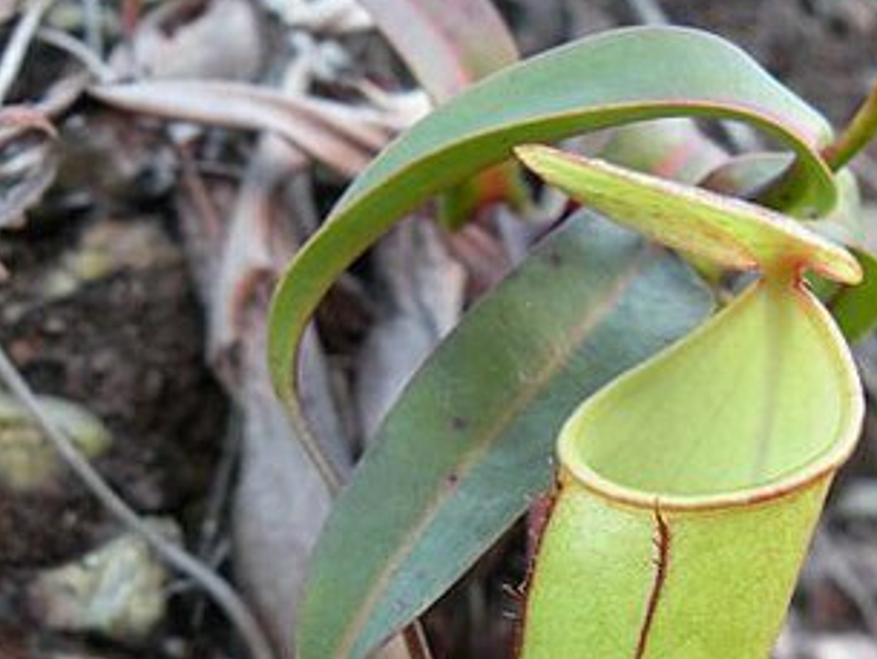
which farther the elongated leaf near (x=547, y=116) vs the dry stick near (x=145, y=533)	the dry stick
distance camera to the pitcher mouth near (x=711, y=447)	31.6 centimetres
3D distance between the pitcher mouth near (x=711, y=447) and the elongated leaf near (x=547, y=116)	4.5 centimetres
